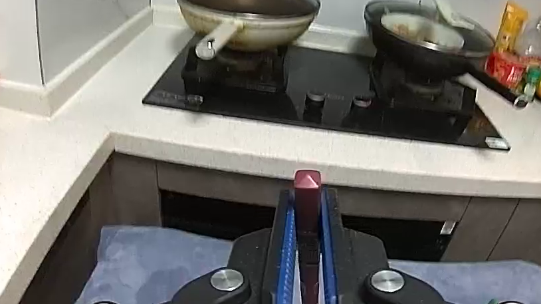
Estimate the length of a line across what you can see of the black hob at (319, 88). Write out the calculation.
Actual size ~ 71.8 cm
Edges: (167, 69), (478, 108)
Size in the image = sqrt((478 - 167)**2 + (108 - 69)**2) = 313 px
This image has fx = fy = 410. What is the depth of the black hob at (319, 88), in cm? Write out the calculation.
Distance from the camera = focal length * actual size / size in the image = 410 * 71.8 / 313 = 94.1 cm
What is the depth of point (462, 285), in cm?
52.5
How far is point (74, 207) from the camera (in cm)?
51.8
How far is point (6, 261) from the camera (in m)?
0.360
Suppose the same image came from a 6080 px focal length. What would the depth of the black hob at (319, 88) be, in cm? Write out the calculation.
Distance from the camera = focal length * actual size / size in the image = 6080 * 71.8 / 313 = 1394.7 cm
